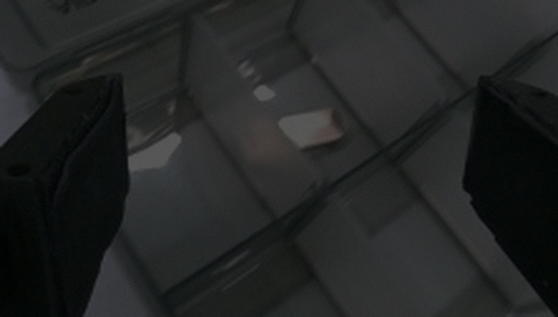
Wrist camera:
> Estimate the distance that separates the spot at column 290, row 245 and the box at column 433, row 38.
103 millimeters
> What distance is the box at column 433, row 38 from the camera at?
216 millimeters
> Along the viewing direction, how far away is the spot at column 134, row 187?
171 millimeters
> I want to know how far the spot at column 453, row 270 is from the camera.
184 millimeters
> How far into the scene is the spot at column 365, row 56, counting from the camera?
178 millimeters
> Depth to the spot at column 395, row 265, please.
180 millimeters
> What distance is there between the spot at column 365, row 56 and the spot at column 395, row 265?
68 millimeters
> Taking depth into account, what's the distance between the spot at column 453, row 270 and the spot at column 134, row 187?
107 millimeters
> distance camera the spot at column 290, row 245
174 millimeters
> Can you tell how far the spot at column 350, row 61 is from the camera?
185 millimeters
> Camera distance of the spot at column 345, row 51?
185 millimeters
